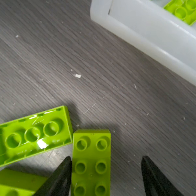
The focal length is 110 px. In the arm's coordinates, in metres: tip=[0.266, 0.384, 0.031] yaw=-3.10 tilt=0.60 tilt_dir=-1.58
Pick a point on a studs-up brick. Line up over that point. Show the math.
Studs-up brick: at (91, 169)
Where the gripper would land: (106, 161)
Error right in the image ≈ -0.012 m
Error up in the image ≈ -0.003 m
Image right, in the arm's axes = (cos(yaw), sin(yaw)) = (cos(-3.10), sin(-3.10)) = (-0.999, -0.042)
Image up, in the arm's axes = (-sin(yaw), cos(yaw)) = (0.042, -0.999)
Move = error right × image right + error up × image up = -0.012 × (-0.999, -0.042) + (-0.003) × (0.042, -0.999) = (0.012, 0.004) m
Target = tip + move = (0.266, 0.384) + (0.012, 0.004) = (0.278, 0.388) m
Distance to move = √(0.012² + 0.004²) = 0.013 m
Lined up before moving (within 0.02 m)? 0.013 < 0.02, so yes
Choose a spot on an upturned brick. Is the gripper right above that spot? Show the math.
Upturned brick: at (30, 135)
Where the gripper would land: (106, 161)
Error right in the image ≈ -0.067 m
Error up in the image ≈ 0.020 m
Image right, in the arm's axes = (cos(yaw), sin(yaw)) = (cos(-3.10), sin(-3.10)) = (-0.999, -0.042)
Image up, in the arm's axes = (-sin(yaw), cos(yaw)) = (0.042, -0.999)
Move = error right × image right + error up × image up = -0.067 × (-0.999, -0.042) + 0.020 × (0.042, -0.999) = (0.068, -0.017) m
Target = tip + move = (0.266, 0.384) + (0.068, -0.017) = (0.334, 0.367) m
Distance to move = √(0.068² + (-0.017)²) = 0.070 m
Lined up (within 0.02 m)? 0.070 ≥ 0.02, so no
